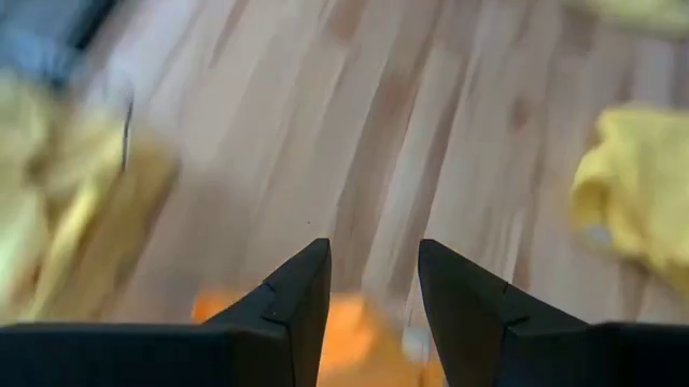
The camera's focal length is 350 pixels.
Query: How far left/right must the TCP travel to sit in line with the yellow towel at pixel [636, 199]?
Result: Right: 25.5 cm
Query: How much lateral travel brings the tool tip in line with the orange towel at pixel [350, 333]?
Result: Left: 0.8 cm
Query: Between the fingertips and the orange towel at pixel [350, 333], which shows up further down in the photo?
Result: The orange towel at pixel [350, 333]
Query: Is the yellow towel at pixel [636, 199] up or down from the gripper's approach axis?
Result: Down
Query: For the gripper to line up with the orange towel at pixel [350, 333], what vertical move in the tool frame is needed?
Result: Down: 14.4 cm
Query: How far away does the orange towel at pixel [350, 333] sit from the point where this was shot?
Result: 28.1 cm
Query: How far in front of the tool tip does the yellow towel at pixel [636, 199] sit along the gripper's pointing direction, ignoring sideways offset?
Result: 20.2 cm
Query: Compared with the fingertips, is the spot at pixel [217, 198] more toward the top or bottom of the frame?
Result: Top
